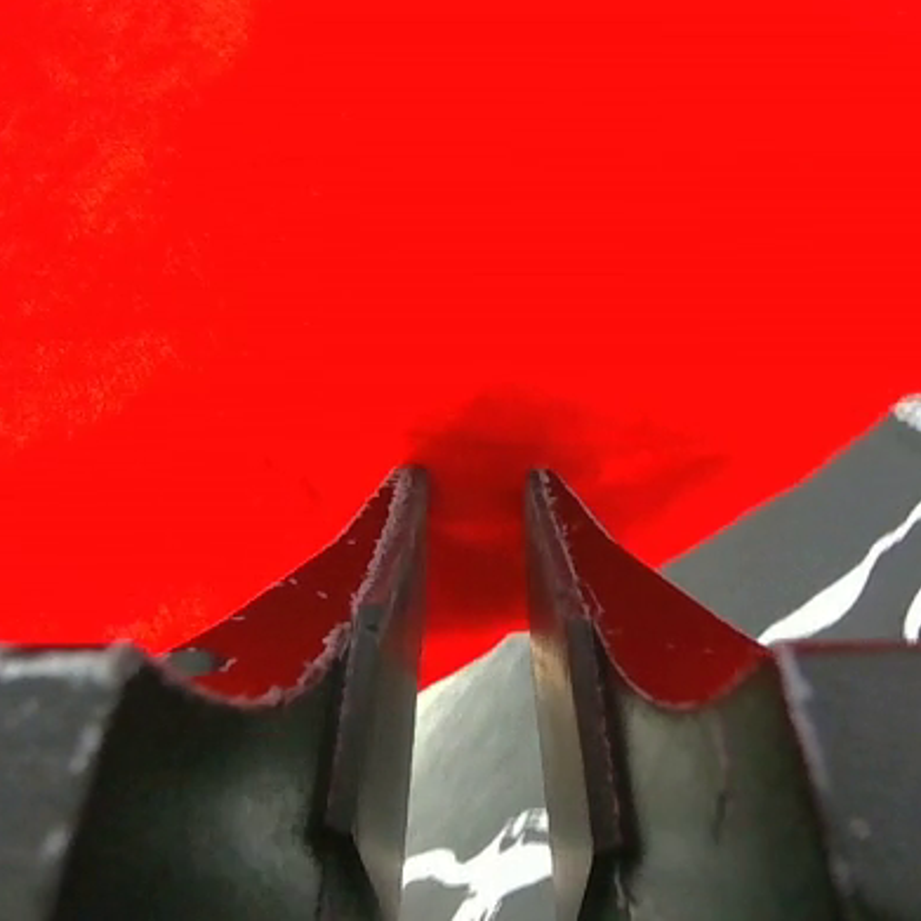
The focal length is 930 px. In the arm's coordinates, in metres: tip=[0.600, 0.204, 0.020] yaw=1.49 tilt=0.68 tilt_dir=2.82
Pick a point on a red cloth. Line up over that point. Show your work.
Red cloth: pixel (215, 156)
Spot straight below the gripper: (471, 485)
Gap right in the picture ≈ -0.036 m
Gap up in the picture ≈ 0.052 m
Picture right, in the arm's axes = (cos(yaw), sin(yaw)) = (cos(1.49), sin(1.49)) = (0.081, 0.997)
Picture up, in the arm's axes = (-sin(yaw), cos(yaw)) = (-0.997, 0.081)
Move = gap right × picture right + gap up × picture up = -0.036 × (0.081, 0.997) + 0.052 × (-0.997, 0.081) = (-0.055, -0.032) m
New position = tip + move = (0.600, 0.204) + (-0.055, -0.032) = (0.545, 0.172) m
Distance to move = √((-0.055)² + (-0.032)²) = 0.064 m
Lined up before moving (within 0.02 m)? 0.064 ≥ 0.02, so no
